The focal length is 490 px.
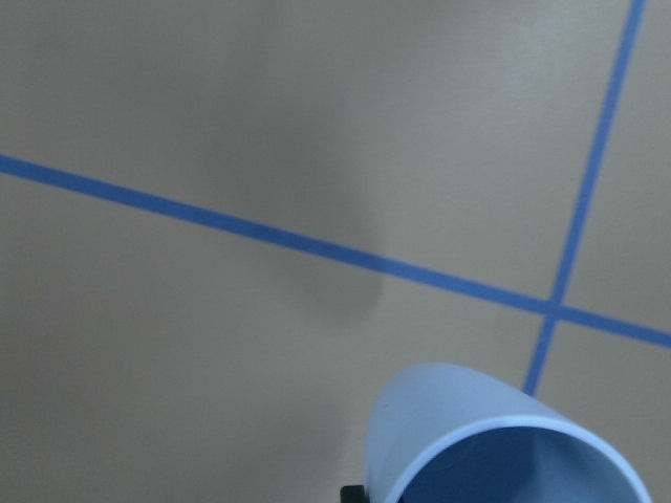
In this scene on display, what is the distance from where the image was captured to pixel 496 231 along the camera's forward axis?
324 millimetres

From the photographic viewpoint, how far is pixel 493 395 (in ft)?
0.592

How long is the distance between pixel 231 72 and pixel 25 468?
0.275 m

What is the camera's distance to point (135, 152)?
0.295 m

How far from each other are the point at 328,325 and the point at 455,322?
0.085 meters

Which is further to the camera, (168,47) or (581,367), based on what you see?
(581,367)

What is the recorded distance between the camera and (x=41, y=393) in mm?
298

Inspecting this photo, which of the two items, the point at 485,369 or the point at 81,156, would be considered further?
the point at 485,369

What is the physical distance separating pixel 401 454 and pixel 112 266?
0.220 metres

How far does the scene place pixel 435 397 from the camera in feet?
0.597

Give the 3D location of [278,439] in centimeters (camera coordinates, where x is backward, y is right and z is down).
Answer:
(-31.6, -3.7, 12.0)

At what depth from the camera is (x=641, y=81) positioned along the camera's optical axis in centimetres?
32.9

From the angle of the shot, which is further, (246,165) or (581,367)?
(581,367)

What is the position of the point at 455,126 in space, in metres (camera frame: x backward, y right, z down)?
(-0.316, 0.077, -0.083)

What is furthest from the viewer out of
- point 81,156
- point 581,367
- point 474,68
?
point 581,367

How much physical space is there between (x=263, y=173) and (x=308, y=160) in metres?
0.029

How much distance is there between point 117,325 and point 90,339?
1.8 cm

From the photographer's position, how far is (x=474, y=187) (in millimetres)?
320

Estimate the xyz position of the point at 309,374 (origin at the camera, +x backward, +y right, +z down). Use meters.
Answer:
(-0.316, -0.017, 0.078)

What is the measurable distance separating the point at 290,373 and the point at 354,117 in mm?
169

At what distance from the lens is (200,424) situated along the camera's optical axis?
0.310m

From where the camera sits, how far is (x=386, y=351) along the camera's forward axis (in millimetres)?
321

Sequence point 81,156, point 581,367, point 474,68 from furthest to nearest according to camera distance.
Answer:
point 581,367 > point 474,68 > point 81,156
